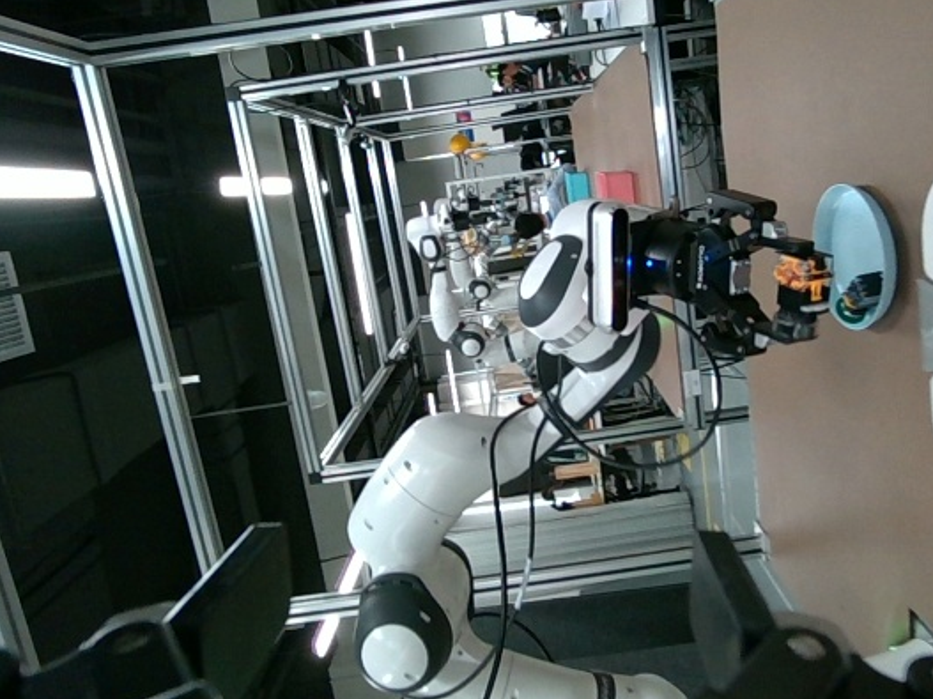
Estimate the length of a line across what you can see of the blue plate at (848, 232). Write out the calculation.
True span ≈ 17.7 cm
Opposite edges: (842, 184), (873, 324)
Span in pixels = √((873 − 842)² + (324 − 184)²) = 143 px
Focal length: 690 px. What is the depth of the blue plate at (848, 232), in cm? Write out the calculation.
Distance = focal length × true span ÷ span in pixels = 690 × 17.7 ÷ 143 = 85.4 cm
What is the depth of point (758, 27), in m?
1.087
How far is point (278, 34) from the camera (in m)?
1.296
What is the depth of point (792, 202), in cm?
105.1
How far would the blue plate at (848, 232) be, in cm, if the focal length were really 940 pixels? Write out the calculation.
Distance = focal length × true span ÷ span in pixels = 940 × 17.7 ÷ 143 = 116.3 cm
